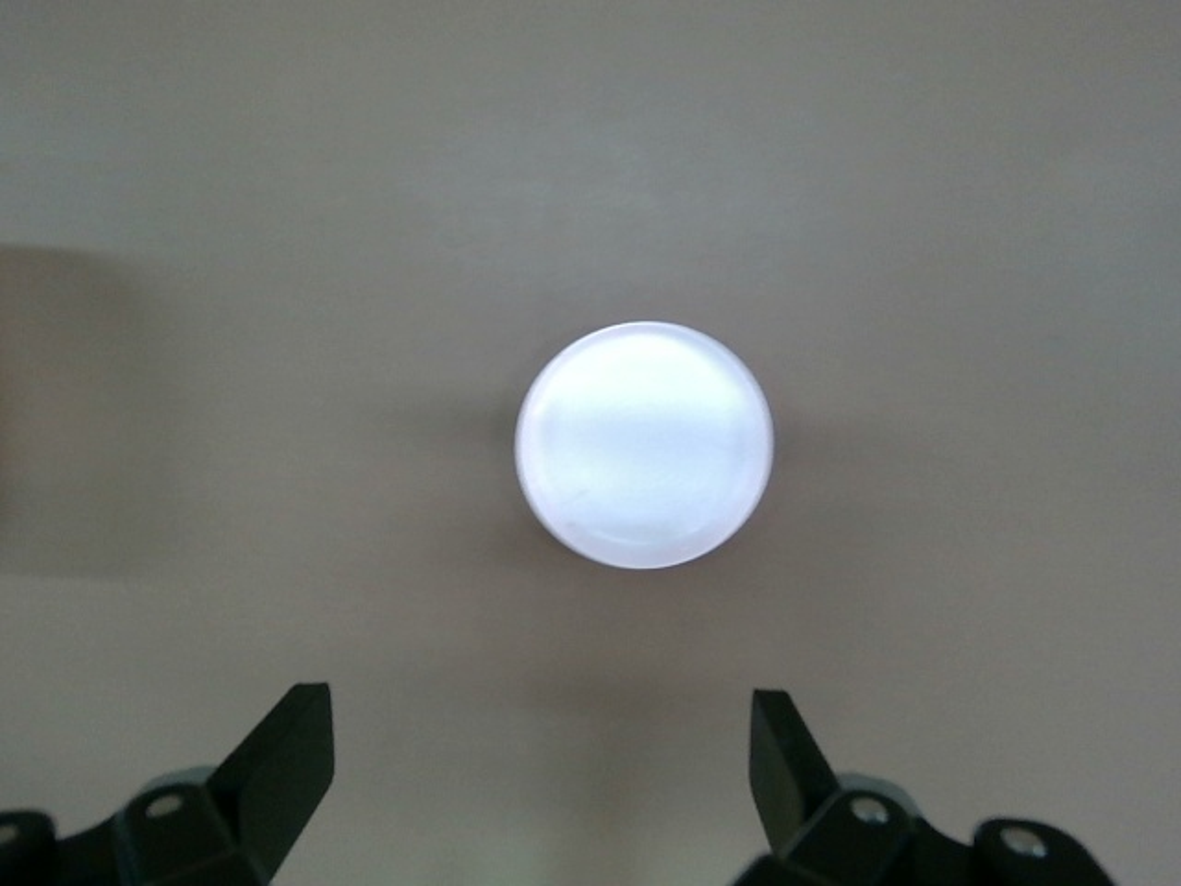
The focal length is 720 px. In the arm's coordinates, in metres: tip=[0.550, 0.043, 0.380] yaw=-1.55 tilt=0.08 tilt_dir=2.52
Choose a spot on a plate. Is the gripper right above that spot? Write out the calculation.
Plate: pixel (644, 447)
Spot straight below the gripper: (599, 436)
Error right in the picture ≈ 0.034 m
Error up in the picture ≈ -0.009 m
Picture right, in the arm's axes = (cos(yaw), sin(yaw)) = (cos(-1.55), sin(-1.55)) = (0.021, -1.000)
Picture up, in the arm's axes = (-sin(yaw), cos(yaw)) = (1.000, 0.021)
Move = error right * picture right + error up * picture up = 0.034 * (0.021, -1.000) + (-0.009) * (1.000, 0.021) = (-0.008, -0.034) m
New position = tip + move = (0.550, 0.043) + (-0.008, -0.034) = (0.542, 0.009) m
Distance to move = sqrt((-0.008)^2 + (-0.034)^2) = 0.035 m
Lined up (within 0.02 m)? 0.035 >= 0.02, so no
